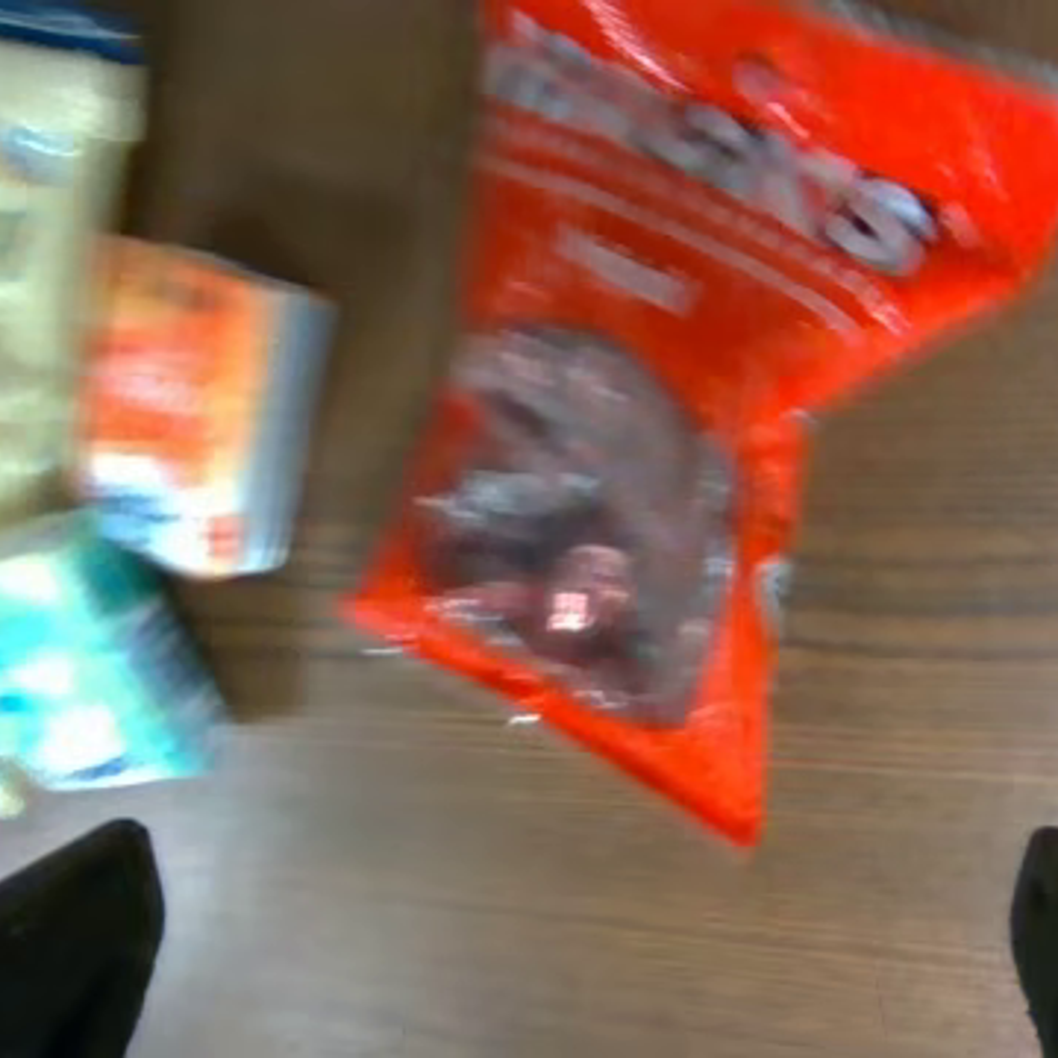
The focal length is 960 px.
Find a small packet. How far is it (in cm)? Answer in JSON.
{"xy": [216, 336], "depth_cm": 22.4}
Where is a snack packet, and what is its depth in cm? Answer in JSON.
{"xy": [777, 180], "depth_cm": 16.5}
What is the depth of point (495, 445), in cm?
20.3
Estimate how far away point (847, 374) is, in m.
0.166
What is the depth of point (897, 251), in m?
0.162
